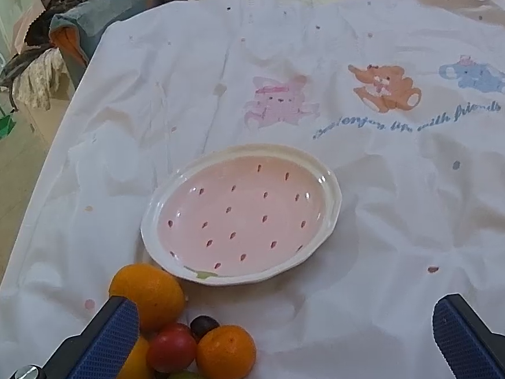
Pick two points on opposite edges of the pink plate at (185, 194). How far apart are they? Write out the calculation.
True size ≈ 19.7 cm
Opposite edges: (144, 246), (338, 185)
Apparent size = sqrt((338 - 144)^2 + (246 - 185)^2) = 203 px
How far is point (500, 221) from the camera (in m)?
0.29
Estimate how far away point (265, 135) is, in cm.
46.3
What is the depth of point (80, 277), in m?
0.30
